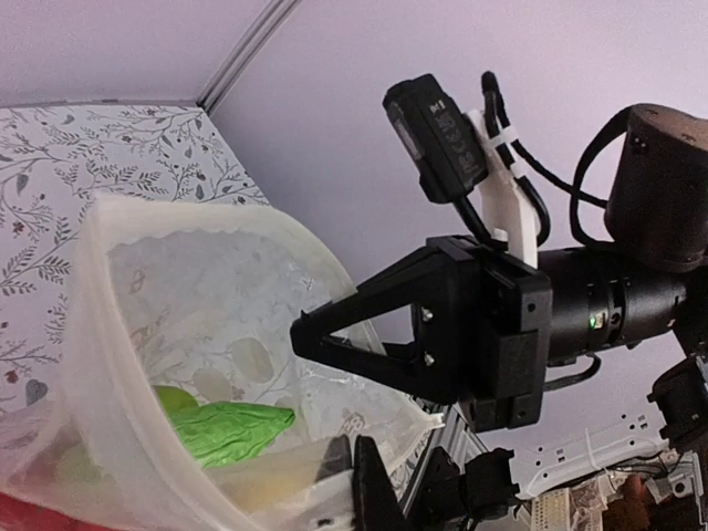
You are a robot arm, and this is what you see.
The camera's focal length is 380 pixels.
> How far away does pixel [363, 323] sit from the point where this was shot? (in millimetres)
Around 173 millimeters.
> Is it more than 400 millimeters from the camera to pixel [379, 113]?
yes
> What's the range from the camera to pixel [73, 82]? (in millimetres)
It's 389 millimeters away.
